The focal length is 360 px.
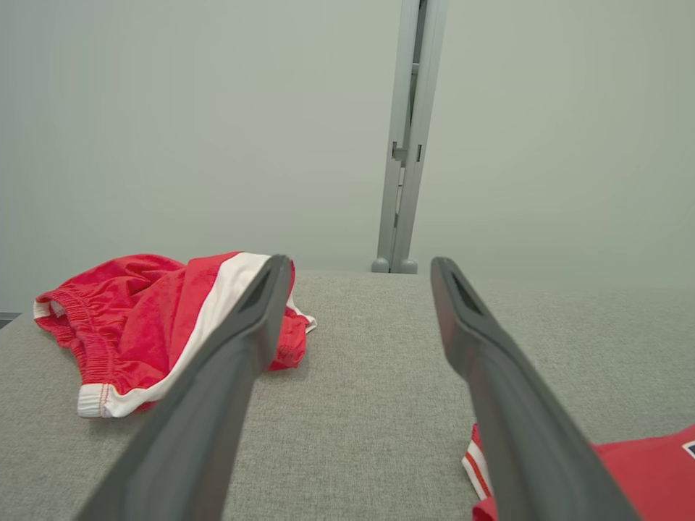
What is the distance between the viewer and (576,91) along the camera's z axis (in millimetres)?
686

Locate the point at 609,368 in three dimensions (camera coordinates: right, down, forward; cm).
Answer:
(24.6, 10.2, 32.8)

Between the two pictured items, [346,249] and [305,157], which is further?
[346,249]

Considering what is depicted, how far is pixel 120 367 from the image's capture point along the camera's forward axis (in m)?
0.249

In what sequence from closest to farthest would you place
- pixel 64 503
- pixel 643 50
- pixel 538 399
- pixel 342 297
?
pixel 538 399, pixel 64 503, pixel 342 297, pixel 643 50

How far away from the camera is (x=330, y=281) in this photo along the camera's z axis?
18.12 inches

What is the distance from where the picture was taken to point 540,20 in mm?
630

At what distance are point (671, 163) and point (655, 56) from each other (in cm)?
24.2

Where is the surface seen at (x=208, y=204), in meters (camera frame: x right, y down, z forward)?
(-0.295, -0.120, 0.748)

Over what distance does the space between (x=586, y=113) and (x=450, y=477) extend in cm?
77.9

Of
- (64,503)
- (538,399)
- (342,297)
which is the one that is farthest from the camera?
(342,297)

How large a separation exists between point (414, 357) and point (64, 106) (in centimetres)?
78.1

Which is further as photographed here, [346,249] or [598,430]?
[346,249]

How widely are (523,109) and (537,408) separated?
785 mm

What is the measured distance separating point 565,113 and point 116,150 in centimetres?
91.0

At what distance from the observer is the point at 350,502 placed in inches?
8.40

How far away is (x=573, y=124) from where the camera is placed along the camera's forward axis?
0.714 meters

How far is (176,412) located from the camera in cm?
6.1

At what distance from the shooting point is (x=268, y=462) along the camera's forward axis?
9.12 inches

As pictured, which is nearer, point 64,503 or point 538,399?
point 538,399

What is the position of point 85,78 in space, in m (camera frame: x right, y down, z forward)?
(-0.488, -0.339, 0.630)

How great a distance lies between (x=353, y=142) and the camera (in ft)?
2.342

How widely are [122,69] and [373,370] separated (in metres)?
0.704
